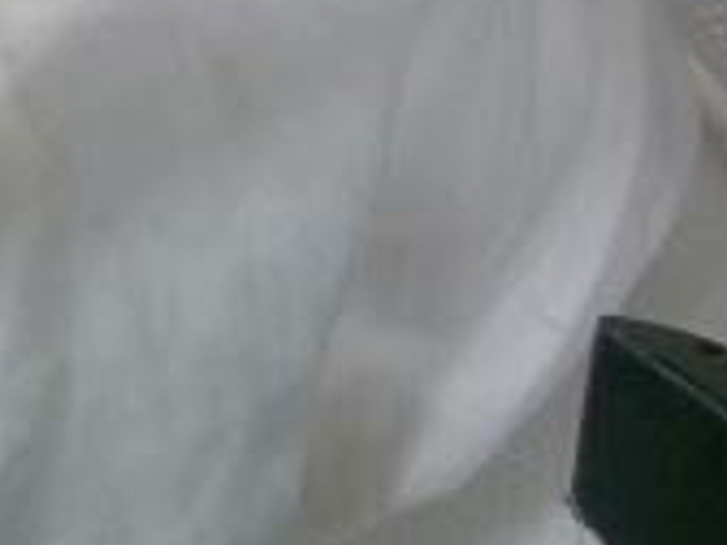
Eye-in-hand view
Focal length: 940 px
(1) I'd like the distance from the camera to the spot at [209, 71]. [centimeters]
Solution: 8.6 centimeters
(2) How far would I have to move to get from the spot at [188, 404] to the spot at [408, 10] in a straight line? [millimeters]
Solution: 45 millimeters
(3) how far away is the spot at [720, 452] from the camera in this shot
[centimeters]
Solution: 8.6 centimeters
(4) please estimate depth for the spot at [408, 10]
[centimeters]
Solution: 9.8 centimeters
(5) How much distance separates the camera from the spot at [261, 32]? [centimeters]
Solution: 8.8 centimeters
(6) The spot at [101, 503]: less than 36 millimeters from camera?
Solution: nope
